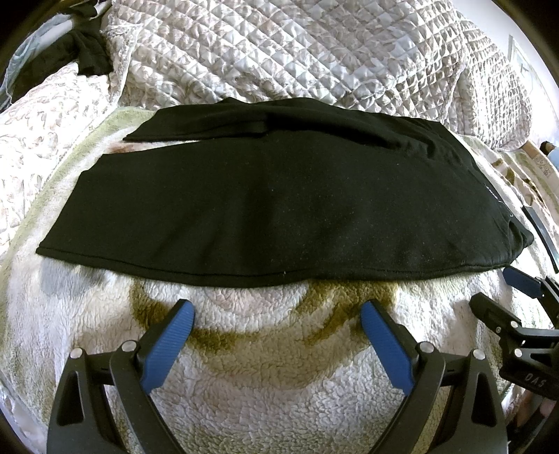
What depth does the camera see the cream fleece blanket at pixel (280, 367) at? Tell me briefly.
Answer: Depth: 8.9 cm.
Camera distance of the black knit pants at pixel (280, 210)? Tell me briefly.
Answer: 14.8 cm from the camera.
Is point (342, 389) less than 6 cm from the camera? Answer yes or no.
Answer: no
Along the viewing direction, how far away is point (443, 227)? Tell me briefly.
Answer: 14.9 cm, roughly.
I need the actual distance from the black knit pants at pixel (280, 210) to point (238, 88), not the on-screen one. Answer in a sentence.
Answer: My estimate is 33.4 cm.
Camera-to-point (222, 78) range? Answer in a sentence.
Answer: That's 31.4 cm.
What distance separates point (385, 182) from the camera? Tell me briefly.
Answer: About 18.0 cm.
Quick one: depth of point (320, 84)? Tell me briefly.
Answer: Approximately 34.1 cm.
